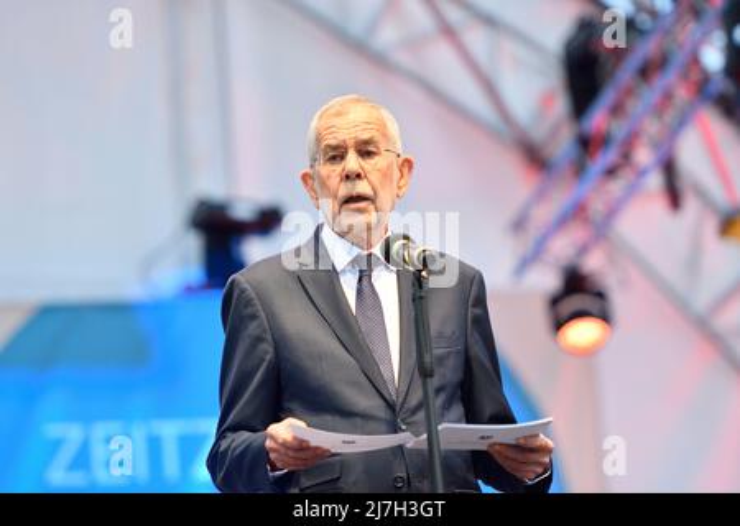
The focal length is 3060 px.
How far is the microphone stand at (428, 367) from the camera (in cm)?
521.1
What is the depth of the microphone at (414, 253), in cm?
546.9
